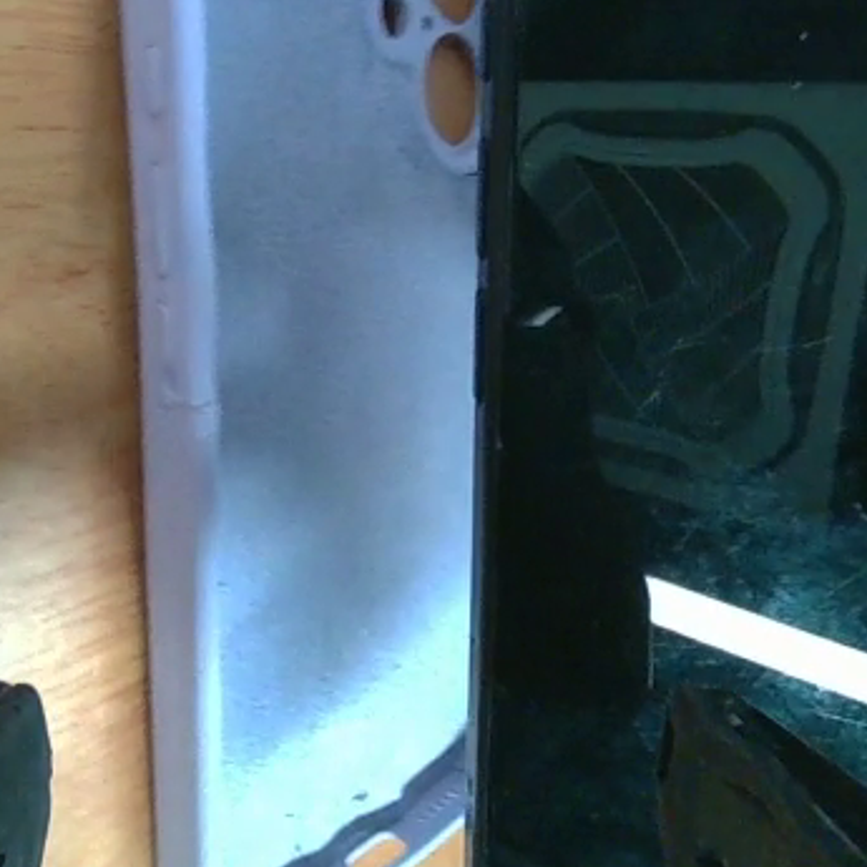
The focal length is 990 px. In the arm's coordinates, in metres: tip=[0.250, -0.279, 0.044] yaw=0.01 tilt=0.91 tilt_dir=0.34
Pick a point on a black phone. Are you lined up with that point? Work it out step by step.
Black phone: at (820, 59)
Going straight down, the gripper lands at: (120, 632)
Gap right in the image: about 0.023 m
Gap up in the image: about 0.063 m
Image right, in the arm's axes = (cos(yaw), sin(yaw)) = (cos(0.01), sin(0.01)) = (1.000, 0.010)
Image up, in the arm's axes = (-sin(yaw), cos(yaw)) = (-0.010, 1.000)
Move = gap right * image right + gap up * image up = 0.023 * (1.000, 0.010) + 0.063 * (-0.010, 1.000) = (0.022, 0.063) m
Goal = tip + move = (0.250, -0.279) + (0.022, 0.063) = (0.272, -0.216) m
Length of the move = sqrt(0.022^2 + 0.063^2) = 0.067 m
Lined up (within 0.02 m)? 0.067 >= 0.02, so no
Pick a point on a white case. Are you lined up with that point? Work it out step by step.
White case: at (307, 209)
Going straight down, the gripper lands at: (120, 632)
Gap right in the image: about 0.028 m
Gap up in the image: about 0.050 m
Image right, in the arm's axes = (cos(yaw), sin(yaw)) = (cos(0.01), sin(0.01)) = (1.000, 0.010)
Image up, in the arm's axes = (-sin(yaw), cos(yaw)) = (-0.010, 1.000)
Move = gap right * image right + gap up * image up = 0.028 * (1.000, 0.010) + 0.050 * (-0.010, 1.000) = (0.028, 0.050) m
Goal = tip + move = (0.250, -0.279) + (0.028, 0.050) = (0.278, -0.229) m
Length of the move = sqrt(0.028^2 + 0.050^2) = 0.057 m
Lined up (within 0.02 m)? 0.057 >= 0.02, so no
